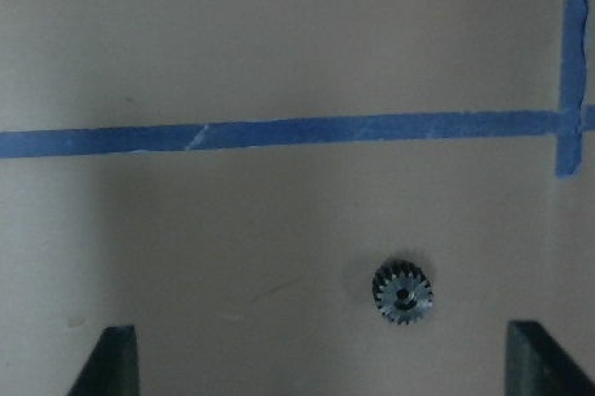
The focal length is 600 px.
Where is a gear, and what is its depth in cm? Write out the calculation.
Position in the image: (404, 296)
Endpoints: (387, 262), (415, 319)
Size in the image = √((415 - 387)² + (319 - 262)²) = 64 px
True size ≈ 2.5 cm
Distance = focal length · true size / size in the image = 600 · 2.5 / 64 = 23.4 cm
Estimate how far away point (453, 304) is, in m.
0.239
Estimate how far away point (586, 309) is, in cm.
24.0
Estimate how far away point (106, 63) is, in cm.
22.2
